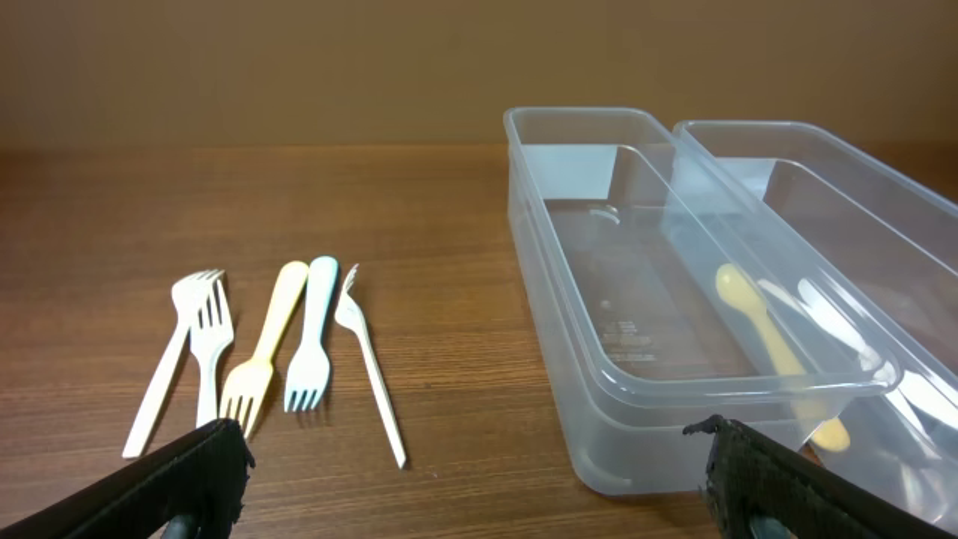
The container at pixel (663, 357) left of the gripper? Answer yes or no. No.
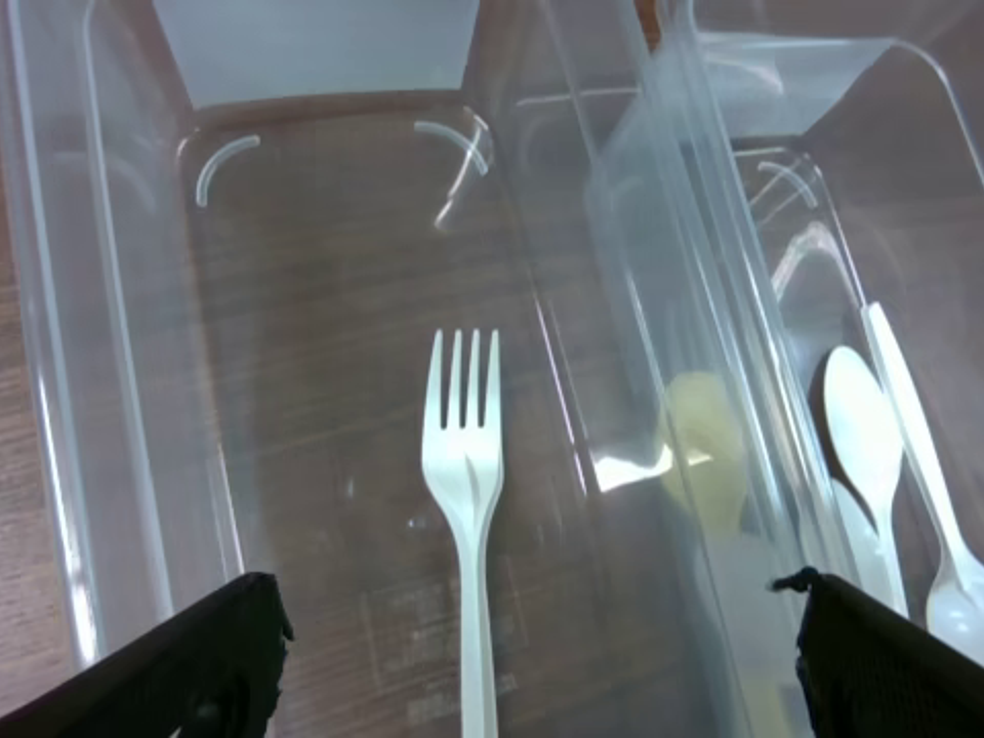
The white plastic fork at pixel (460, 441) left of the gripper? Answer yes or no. Yes.
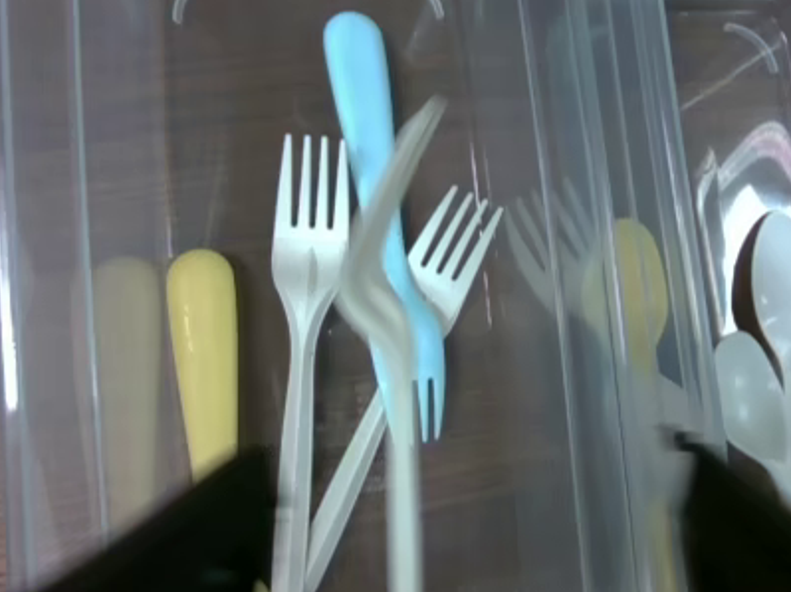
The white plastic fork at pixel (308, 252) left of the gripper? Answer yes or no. Yes.
